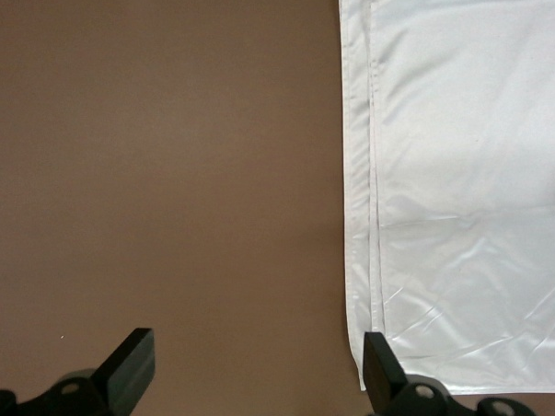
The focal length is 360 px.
Distance of pixel 241,412 from the lens?
A: 19.0 centimetres
B: 35.5 centimetres
C: 66.2 centimetres
D: 10.2 centimetres
C
If I drew a straight line from pixel 163,75 to pixel 299,279, how long would it be?
A: 21.5 centimetres
B: 11.6 centimetres
C: 39.8 centimetres
C
So how far away from us is pixel 163,75 in this picture?
A: 211.0 centimetres
B: 87.1 centimetres
C: 135.5 centimetres
D: 55.9 centimetres
D
